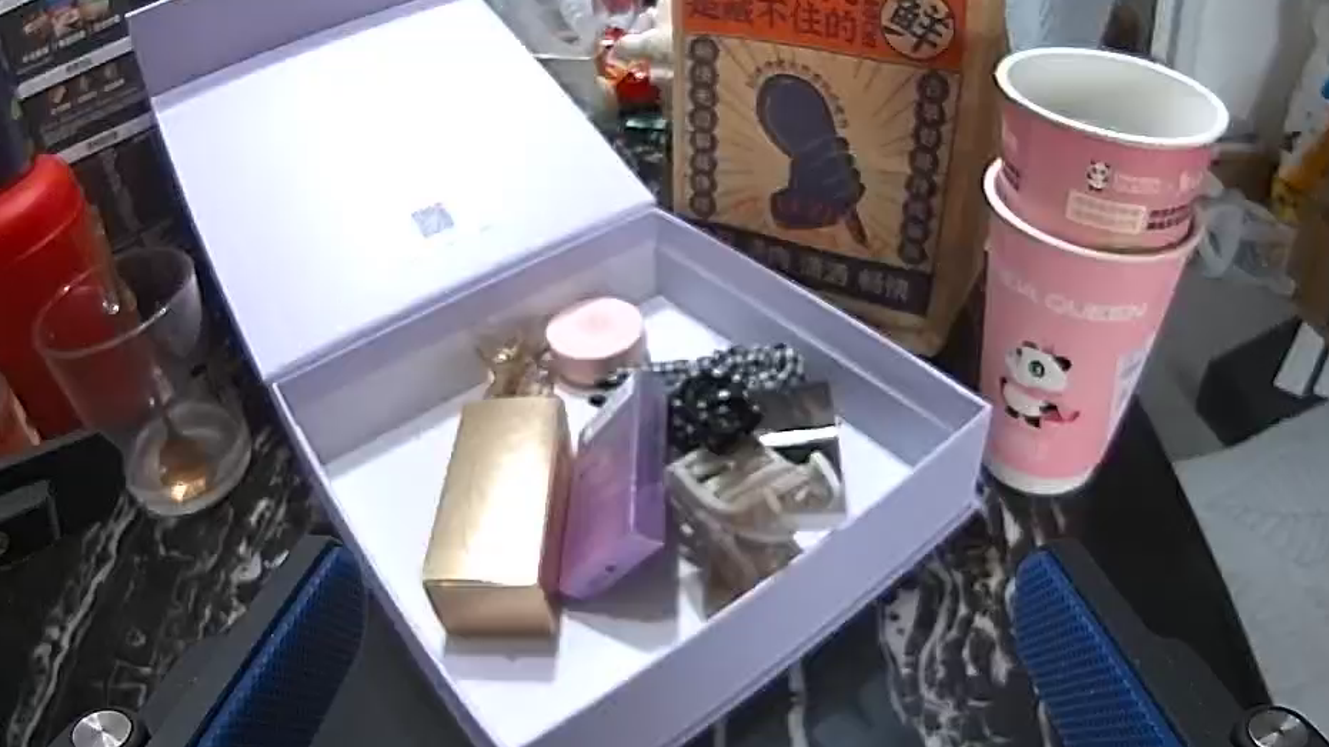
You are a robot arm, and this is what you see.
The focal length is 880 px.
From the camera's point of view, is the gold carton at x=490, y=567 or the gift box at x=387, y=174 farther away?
gift box
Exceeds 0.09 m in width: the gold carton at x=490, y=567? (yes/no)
No.
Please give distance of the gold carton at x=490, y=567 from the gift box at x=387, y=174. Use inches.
9.2
